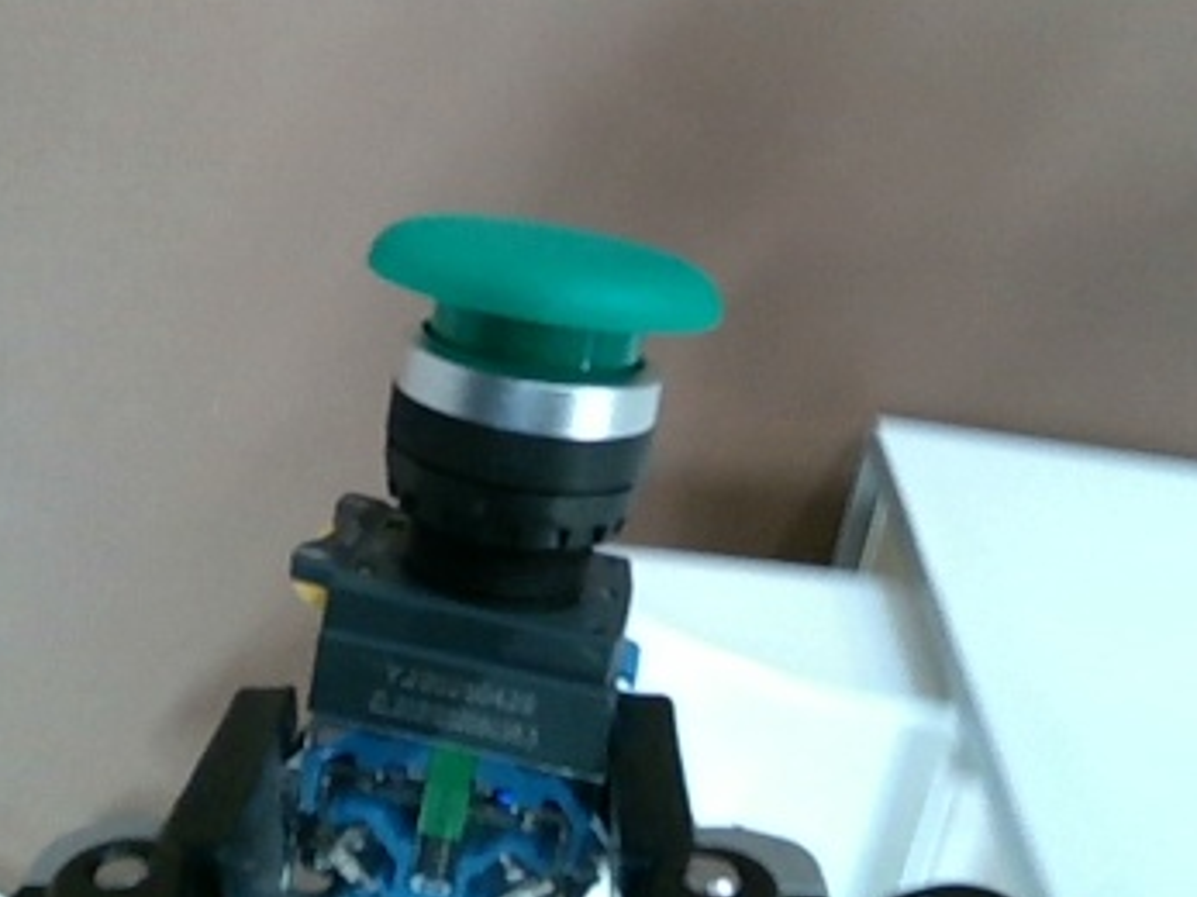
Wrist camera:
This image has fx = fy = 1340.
What would you say the width of the green cap is?
0.017 m
Roughly how long would you say the green cap is?
0.036 m
From the camera, how far is the green cap?
0.138 m
